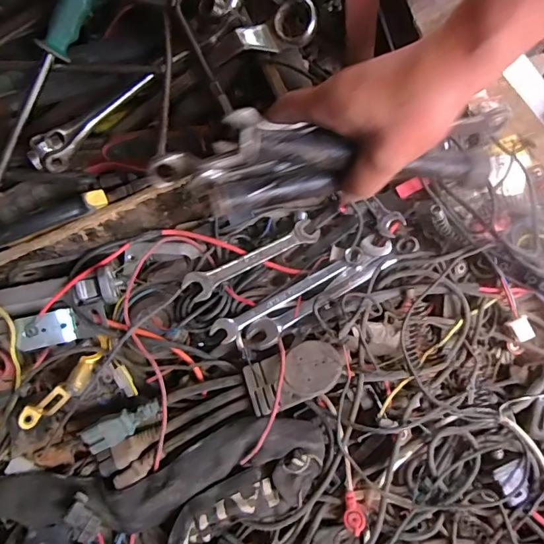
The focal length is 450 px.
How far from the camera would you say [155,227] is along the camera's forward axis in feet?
1.53

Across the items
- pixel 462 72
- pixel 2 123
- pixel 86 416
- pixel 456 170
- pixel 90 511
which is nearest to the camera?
pixel 462 72

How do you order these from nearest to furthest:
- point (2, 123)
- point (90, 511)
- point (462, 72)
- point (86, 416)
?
point (462, 72)
point (90, 511)
point (86, 416)
point (2, 123)

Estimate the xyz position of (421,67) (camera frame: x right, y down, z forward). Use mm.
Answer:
(85, -116, 258)

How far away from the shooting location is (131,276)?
452mm

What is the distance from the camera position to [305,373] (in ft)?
1.27

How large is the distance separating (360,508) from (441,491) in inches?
2.74

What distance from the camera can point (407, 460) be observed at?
1.299 feet

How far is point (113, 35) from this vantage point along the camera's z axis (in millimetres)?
458

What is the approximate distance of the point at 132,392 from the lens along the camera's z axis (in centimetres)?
41.8

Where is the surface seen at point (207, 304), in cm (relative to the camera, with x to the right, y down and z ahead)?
(-6.1, 3.0, 42.8)

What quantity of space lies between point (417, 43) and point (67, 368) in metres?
0.40

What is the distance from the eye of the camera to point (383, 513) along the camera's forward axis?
380 mm

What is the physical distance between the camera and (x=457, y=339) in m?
0.41

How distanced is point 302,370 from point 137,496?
17.8 cm

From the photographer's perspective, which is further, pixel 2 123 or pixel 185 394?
pixel 2 123

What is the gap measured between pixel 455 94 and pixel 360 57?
95mm

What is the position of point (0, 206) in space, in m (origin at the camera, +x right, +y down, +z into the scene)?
(-0.256, -0.062, 0.427)

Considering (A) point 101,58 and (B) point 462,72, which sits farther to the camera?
(A) point 101,58

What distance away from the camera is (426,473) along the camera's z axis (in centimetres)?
39.0

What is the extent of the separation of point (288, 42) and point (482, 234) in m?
0.26

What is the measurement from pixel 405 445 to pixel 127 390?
25.5 centimetres

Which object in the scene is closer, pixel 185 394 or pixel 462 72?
pixel 462 72
